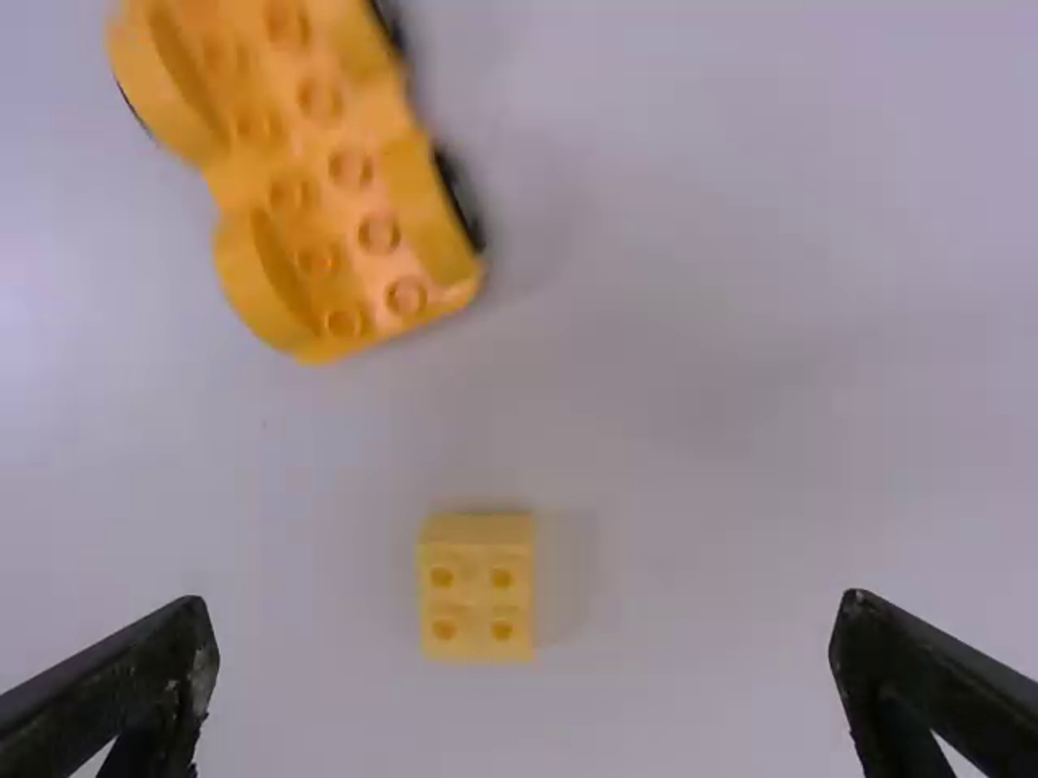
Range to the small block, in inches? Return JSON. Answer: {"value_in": 6.6}
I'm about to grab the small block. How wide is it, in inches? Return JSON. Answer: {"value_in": 1.2}
